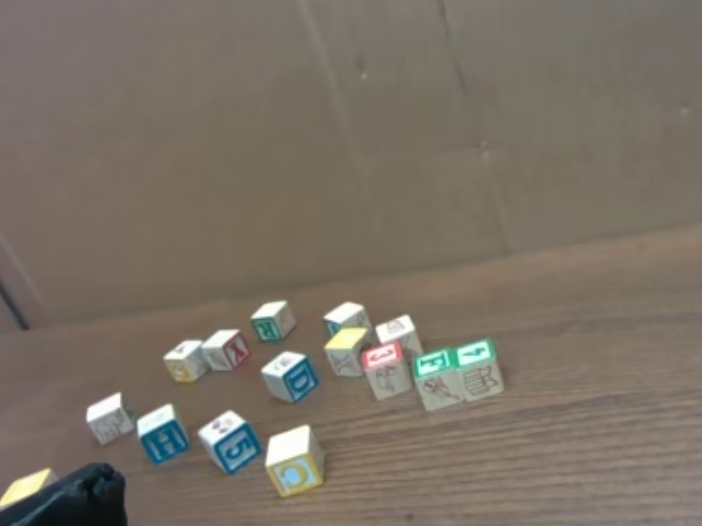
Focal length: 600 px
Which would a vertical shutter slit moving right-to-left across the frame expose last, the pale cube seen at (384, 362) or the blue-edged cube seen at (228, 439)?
the blue-edged cube
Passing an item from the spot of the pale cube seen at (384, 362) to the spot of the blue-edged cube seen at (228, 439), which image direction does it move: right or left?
left
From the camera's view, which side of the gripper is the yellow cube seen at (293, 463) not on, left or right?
right
